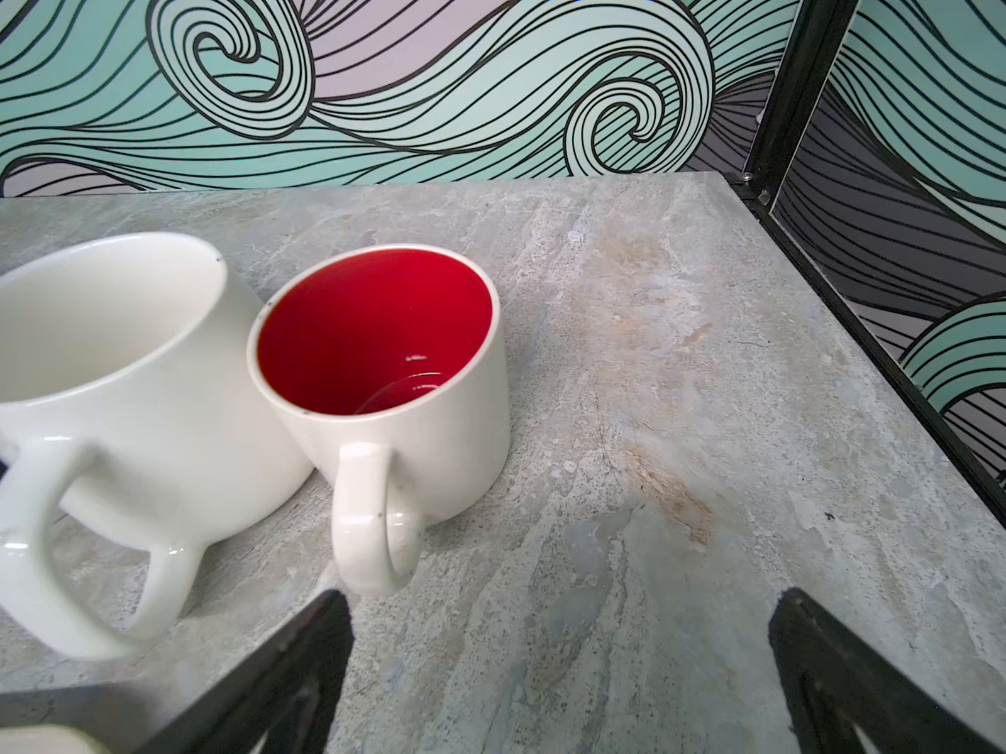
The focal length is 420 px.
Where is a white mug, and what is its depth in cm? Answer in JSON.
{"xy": [102, 381], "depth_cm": 12.3}
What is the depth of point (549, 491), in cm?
19.9
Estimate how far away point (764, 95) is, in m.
0.425
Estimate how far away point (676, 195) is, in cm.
38.9
